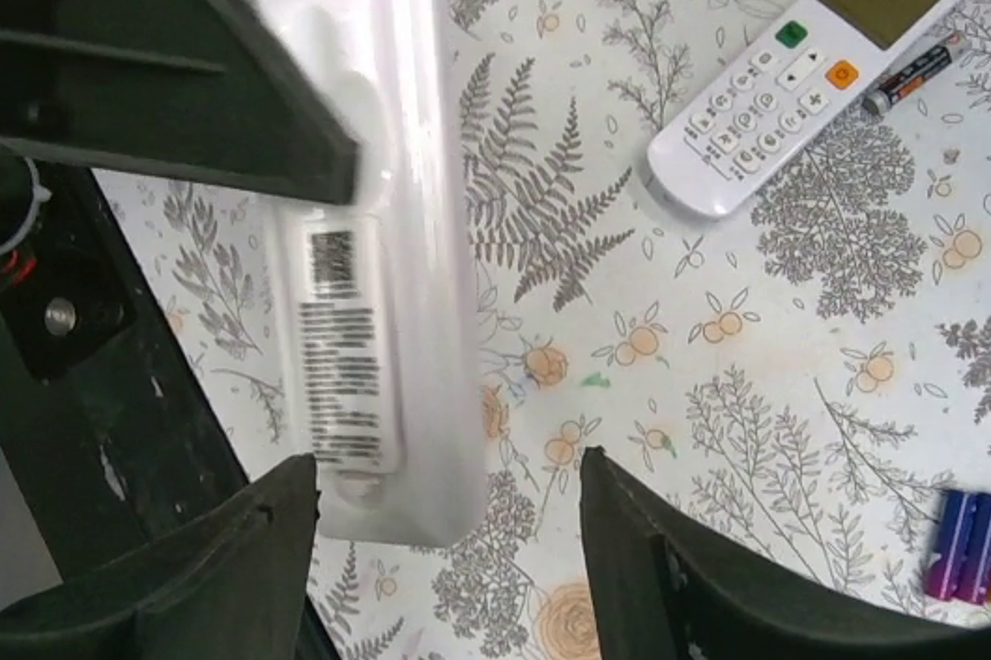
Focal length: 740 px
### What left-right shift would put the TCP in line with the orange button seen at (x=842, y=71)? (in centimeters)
About 15.3cm to the right.

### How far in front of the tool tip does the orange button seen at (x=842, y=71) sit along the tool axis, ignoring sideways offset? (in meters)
Approx. 0.195m.

